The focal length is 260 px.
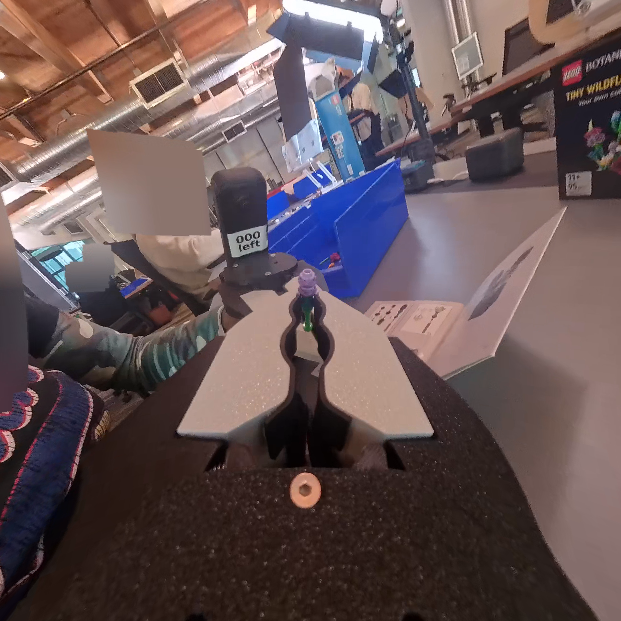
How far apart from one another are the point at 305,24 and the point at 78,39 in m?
4.42

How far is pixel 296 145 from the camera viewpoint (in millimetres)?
1255

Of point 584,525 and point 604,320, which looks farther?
point 604,320

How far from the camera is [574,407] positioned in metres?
0.14

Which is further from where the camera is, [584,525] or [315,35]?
[315,35]

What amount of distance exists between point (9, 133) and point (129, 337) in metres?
5.26

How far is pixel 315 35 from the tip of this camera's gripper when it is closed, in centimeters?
94.4

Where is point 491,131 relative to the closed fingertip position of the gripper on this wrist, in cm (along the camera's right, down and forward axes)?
(143.1, -140.3, 191.3)

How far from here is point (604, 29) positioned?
1.01 meters

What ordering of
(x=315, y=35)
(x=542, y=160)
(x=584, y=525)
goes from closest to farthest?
(x=584, y=525), (x=542, y=160), (x=315, y=35)

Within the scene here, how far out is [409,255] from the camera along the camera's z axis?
37.1 cm

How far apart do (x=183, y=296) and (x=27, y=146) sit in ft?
16.00

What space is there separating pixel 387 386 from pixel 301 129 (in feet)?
4.57

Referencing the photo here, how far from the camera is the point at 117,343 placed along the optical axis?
374 millimetres

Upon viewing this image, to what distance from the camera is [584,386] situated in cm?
14.2

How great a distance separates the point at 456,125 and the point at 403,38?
175.5 cm

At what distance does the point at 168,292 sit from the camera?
4.42m

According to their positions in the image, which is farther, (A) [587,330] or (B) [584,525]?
(A) [587,330]

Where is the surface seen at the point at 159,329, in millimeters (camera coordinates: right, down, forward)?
(-2242, 276, 3863)

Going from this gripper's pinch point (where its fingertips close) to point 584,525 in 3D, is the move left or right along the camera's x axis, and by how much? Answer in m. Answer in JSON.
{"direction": "right", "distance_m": 0.111}

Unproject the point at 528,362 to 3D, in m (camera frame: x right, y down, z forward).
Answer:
(0.139, 0.033, 0.166)

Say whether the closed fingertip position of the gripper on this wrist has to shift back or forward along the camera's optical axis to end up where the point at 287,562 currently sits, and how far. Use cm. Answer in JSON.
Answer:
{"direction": "back", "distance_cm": 10.3}

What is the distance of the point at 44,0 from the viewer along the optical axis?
8.524 feet

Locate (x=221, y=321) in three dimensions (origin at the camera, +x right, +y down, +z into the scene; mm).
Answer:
(-105, 12, 305)

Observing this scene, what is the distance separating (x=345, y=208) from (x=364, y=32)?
1.787 feet

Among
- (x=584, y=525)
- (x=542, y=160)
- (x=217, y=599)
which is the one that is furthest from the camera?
(x=542, y=160)

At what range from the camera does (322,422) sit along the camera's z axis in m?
0.08
